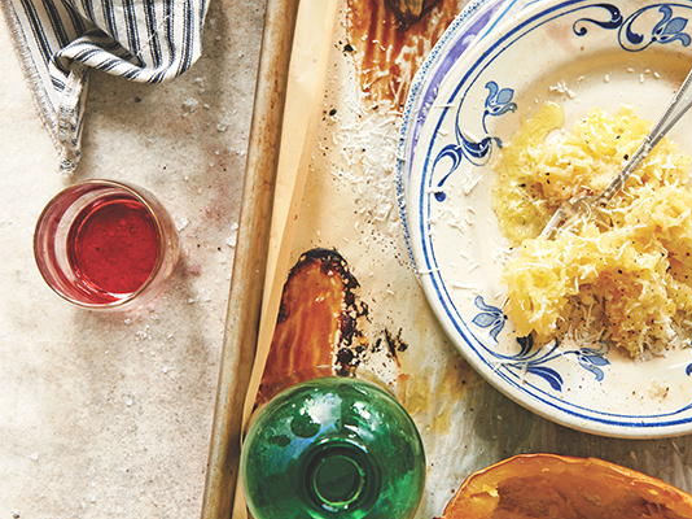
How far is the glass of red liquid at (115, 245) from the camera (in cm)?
77.3
